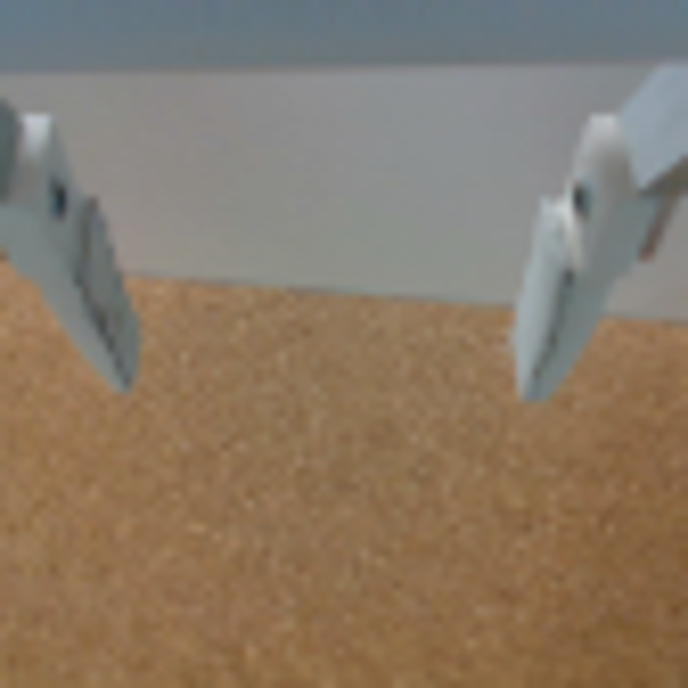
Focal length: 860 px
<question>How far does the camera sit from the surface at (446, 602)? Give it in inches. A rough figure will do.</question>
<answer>Close to 15 inches.</answer>
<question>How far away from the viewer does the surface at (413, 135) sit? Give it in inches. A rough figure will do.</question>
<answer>Estimated at 21 inches.</answer>
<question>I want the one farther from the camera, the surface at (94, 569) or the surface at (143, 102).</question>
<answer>Looks like the surface at (143, 102).</answer>
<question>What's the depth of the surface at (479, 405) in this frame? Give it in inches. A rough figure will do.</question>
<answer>Its depth is about 18 inches.</answer>
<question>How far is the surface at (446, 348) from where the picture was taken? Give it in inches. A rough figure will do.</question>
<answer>That's 20 inches.</answer>
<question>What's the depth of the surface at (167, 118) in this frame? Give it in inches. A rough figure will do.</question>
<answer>The depth is 22 inches.</answer>
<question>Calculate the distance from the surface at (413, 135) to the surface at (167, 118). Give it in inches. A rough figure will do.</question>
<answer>Close to 6 inches.</answer>
